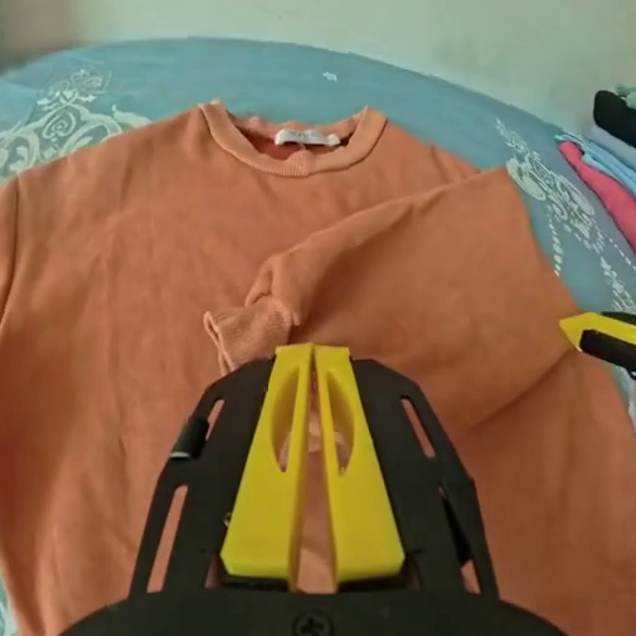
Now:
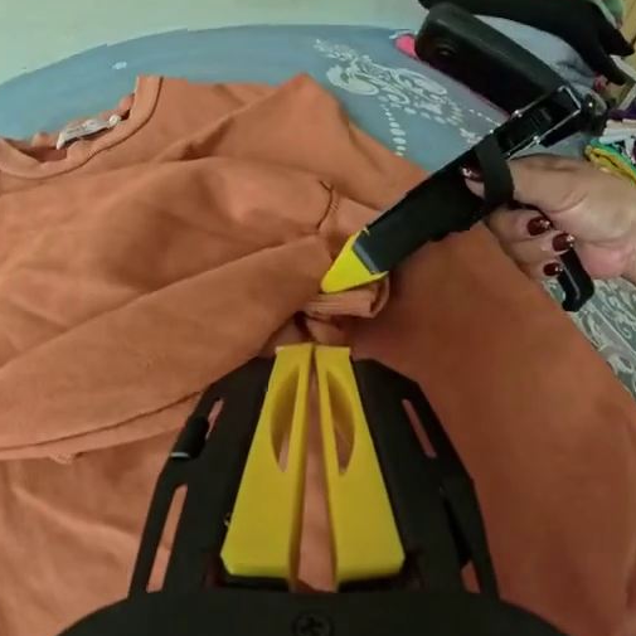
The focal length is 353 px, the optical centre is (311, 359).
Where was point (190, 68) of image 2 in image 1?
[395, 110]
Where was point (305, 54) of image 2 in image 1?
[488, 134]
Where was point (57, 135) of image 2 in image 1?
[276, 129]
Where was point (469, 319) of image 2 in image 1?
[584, 446]
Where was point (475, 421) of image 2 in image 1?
[568, 527]
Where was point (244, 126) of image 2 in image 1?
[451, 202]
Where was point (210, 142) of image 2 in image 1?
[425, 208]
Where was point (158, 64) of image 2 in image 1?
[365, 92]
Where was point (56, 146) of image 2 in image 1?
[274, 141]
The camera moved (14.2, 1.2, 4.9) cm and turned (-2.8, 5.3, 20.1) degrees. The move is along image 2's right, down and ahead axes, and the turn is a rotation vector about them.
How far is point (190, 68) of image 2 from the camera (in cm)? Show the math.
Match in image 1: (395, 110)
Lens distortion: too large to triangulate
Depth by eye ≈ 45.6 cm
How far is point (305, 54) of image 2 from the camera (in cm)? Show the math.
Match in image 1: (488, 134)
Lens distortion: too large to triangulate
Depth by eye ≈ 54.8 cm
